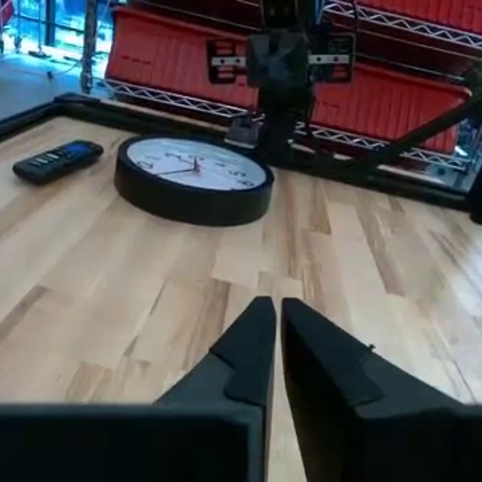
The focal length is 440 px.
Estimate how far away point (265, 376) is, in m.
0.066
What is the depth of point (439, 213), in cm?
79.9
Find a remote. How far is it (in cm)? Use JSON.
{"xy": [71, 155], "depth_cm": 59.8}
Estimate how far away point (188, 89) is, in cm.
93.0
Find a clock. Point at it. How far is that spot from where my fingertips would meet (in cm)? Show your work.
Where the fingertips would meet: pixel (280, 321), depth ≈ 11.0 cm
Clock: pixel (188, 180), depth ≈ 57.8 cm
Ahead = object depth − fingertip depth = 57.8 − 11.0 = 46.8 cm
Right of the fingertips ≈ -8.0 cm
Down from the fingertips ≈ -10.6 cm
Total distance = √(ahead² + right² + down²) = √(46.8² + (-8.0)² + (-10.6)²) = 48.6 cm
